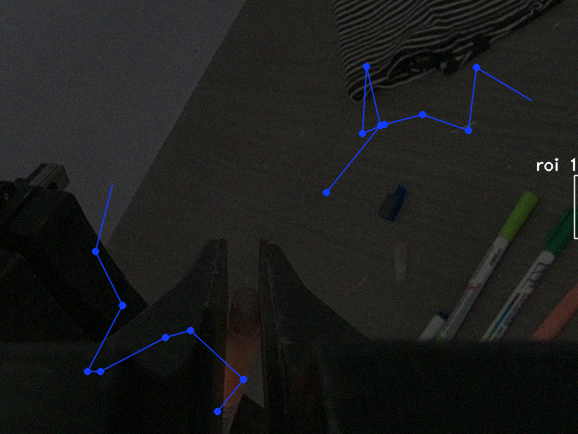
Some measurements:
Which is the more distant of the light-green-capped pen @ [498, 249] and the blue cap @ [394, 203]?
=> blue cap
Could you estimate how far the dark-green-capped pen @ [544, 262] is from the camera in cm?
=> 40.0
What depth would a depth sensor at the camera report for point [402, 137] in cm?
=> 52.4
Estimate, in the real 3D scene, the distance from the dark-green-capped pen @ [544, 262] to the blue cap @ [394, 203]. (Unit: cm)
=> 13.5
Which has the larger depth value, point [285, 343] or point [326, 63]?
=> point [326, 63]
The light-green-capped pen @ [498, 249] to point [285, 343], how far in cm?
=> 38.0
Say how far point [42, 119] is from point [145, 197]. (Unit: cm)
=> 17.7
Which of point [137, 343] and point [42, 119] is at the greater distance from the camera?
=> point [42, 119]
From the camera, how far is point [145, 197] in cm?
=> 72.6
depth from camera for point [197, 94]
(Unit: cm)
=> 75.6
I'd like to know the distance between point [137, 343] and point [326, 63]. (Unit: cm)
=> 59.3
